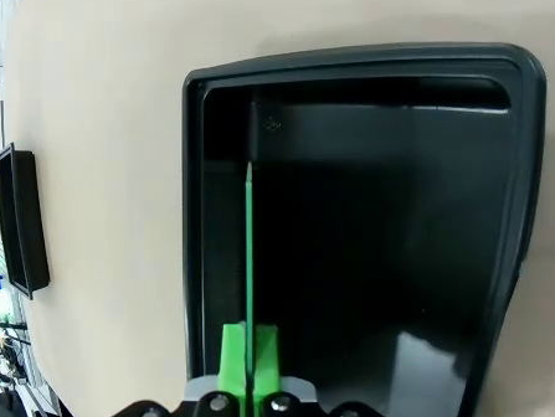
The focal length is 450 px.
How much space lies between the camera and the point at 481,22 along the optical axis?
120 mm

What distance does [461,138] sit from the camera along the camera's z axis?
0.13m

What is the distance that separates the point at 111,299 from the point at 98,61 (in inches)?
7.68

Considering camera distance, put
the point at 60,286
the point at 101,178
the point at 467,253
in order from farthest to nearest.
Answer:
the point at 60,286, the point at 101,178, the point at 467,253

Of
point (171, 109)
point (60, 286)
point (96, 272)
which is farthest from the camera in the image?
point (60, 286)

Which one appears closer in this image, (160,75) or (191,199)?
(191,199)

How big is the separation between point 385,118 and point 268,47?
0.220 feet

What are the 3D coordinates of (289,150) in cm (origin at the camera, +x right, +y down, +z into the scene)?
(0.5, -2.4, 18.3)

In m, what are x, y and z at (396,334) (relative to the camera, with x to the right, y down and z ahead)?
(0.044, 0.046, 0.154)

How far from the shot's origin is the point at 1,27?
261.4 centimetres

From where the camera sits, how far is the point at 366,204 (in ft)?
0.52

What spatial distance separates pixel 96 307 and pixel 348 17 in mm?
335

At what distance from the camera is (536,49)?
109mm

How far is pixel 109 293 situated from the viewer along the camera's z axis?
0.35 m

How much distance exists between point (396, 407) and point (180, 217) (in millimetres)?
158

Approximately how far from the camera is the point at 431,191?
5.53 inches

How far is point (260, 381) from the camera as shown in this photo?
11.7cm

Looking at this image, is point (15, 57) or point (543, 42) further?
point (15, 57)

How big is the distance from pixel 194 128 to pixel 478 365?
0.14 m

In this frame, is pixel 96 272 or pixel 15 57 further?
pixel 15 57

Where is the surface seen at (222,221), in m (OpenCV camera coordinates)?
(-0.024, 0.006, 0.194)

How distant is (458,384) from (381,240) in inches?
2.30

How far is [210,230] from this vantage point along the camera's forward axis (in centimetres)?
19.1
